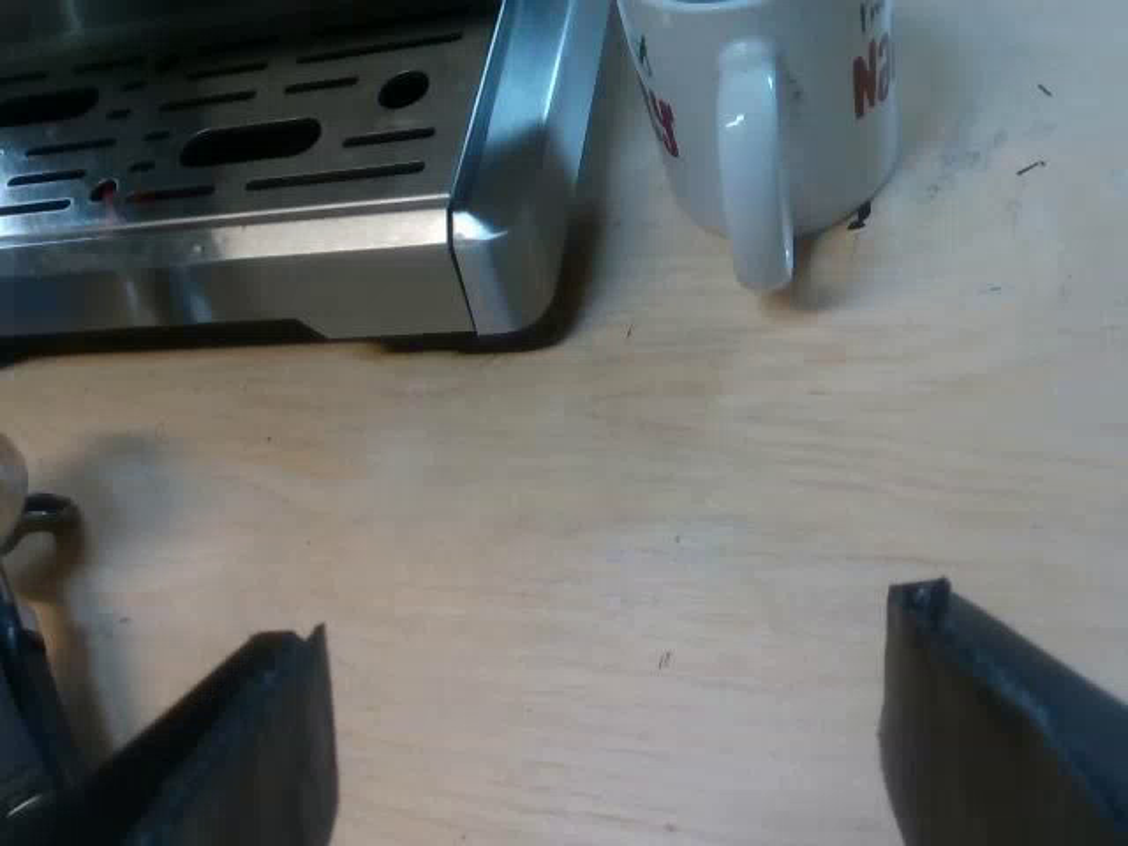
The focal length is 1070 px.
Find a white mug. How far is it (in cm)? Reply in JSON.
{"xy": [769, 96], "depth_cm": 29.0}
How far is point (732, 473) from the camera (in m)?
0.33
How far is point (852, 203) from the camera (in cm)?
36.2
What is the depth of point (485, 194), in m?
0.34
